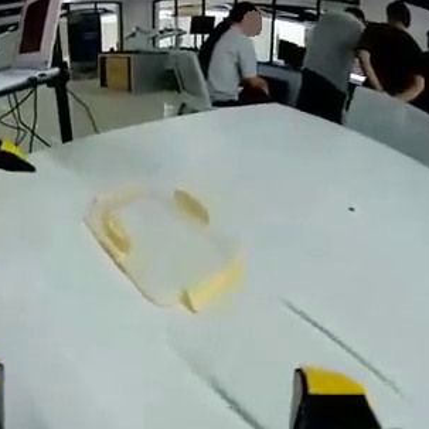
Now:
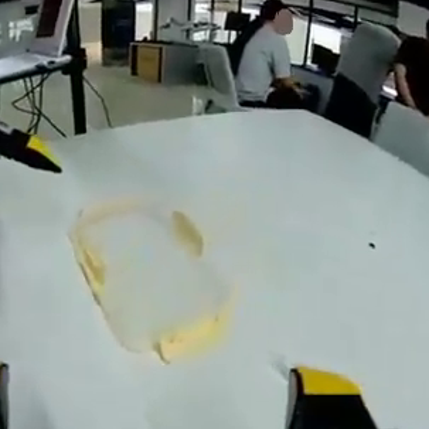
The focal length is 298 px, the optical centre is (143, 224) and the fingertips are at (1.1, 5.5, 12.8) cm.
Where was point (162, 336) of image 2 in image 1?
[187, 291]
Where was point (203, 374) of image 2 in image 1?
[227, 318]
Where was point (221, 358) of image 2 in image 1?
[240, 304]
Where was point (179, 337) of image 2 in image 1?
[201, 291]
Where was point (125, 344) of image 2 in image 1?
[154, 301]
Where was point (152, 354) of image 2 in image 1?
[180, 307]
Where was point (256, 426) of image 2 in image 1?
[282, 354]
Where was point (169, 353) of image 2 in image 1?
[197, 304]
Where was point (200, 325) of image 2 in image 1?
[216, 281]
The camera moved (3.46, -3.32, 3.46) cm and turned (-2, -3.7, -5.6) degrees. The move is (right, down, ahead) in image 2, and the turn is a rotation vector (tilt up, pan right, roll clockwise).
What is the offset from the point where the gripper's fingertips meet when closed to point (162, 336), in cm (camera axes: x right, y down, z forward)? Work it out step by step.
Match in image 1: (187, 291)
Lens distortion: too large to triangulate
Depth by eye ≈ 21.2 cm
Right of the camera ≈ 1.4 cm
Down from the camera ≈ 8.3 cm
Offset = (right, down, depth) − fingertips = (1.4, 8.3, 21.2) − (1.1, 5.5, 12.8) = (0.3, 2.8, 8.4) cm
Would the fingertips close on that exact spot? no
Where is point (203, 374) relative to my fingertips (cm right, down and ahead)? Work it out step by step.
Match in image 1: (227, 318)
Lens distortion: too large to triangulate
Depth by eye ≈ 19.6 cm
Right of the camera ≈ 4.3 cm
Down from the camera ≈ 11.0 cm
Offset = (right, down, depth) − fingertips = (4.3, 11.0, 19.6) − (1.1, 5.5, 12.8) = (3.2, 5.5, 6.8) cm
Would the fingertips close on that exact spot? no
